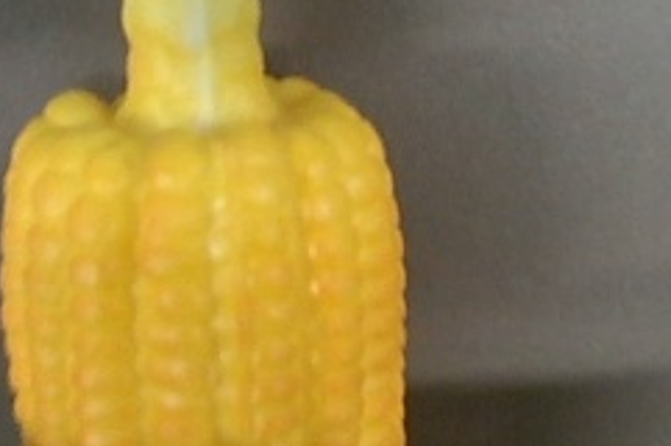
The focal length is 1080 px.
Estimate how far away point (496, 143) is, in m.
0.15
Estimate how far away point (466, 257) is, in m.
0.16
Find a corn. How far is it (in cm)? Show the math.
Location: (201, 243)
Endpoints: (4, 306), (402, 300)
Apparent size = √((402 - 4)² + (306 - 300)²) = 398 px
Real size ≈ 4.8 cm
Depth = focal length · real size / apparent size = 1080 · 4.8 / 398 = 13.0 cm
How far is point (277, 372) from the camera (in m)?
0.12
